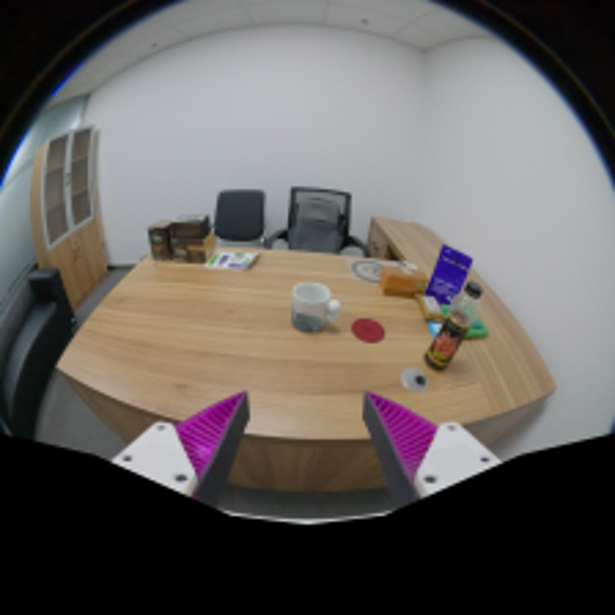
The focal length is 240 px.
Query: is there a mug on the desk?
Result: yes, there's a mug on the desk.
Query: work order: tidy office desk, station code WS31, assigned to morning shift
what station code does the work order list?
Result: the station code is WS31.
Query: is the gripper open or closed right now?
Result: the gripper is open.
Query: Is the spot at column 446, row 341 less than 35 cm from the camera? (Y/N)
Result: N
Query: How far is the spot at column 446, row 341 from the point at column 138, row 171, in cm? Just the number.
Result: 259.3
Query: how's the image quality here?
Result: bright but low-res and a bit blurry
